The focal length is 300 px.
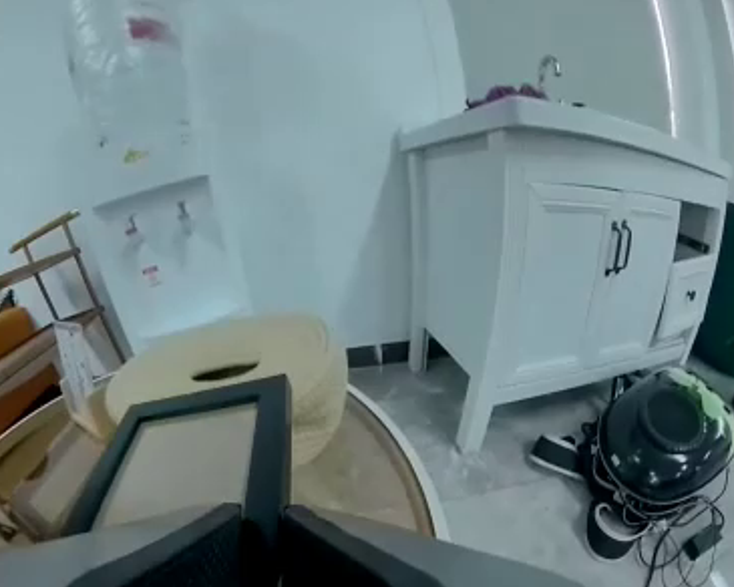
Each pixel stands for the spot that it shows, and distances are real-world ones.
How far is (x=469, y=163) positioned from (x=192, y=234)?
1.968 ft

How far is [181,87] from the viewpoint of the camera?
0.549m

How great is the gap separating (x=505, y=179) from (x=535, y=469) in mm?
682

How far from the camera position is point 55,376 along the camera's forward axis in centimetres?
81.6

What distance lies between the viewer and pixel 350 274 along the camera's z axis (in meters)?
1.036

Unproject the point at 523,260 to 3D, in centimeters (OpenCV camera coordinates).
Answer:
(31.0, -7.0, 61.8)

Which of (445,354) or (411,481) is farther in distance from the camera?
(445,354)

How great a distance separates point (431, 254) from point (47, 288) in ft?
4.617

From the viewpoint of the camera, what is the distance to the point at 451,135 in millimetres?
677

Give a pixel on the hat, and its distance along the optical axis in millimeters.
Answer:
(222,366), 241 millimeters

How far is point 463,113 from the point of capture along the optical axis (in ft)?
2.013

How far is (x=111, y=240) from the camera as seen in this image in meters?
0.464

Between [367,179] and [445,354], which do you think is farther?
[445,354]

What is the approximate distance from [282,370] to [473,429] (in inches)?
27.22

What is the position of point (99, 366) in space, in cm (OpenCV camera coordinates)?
(-102.7, 25.5, 85.1)

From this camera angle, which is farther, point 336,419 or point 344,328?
point 344,328

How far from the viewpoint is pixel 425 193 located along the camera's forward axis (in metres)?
0.932

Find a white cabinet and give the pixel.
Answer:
(584, 296)

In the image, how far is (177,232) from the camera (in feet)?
1.746
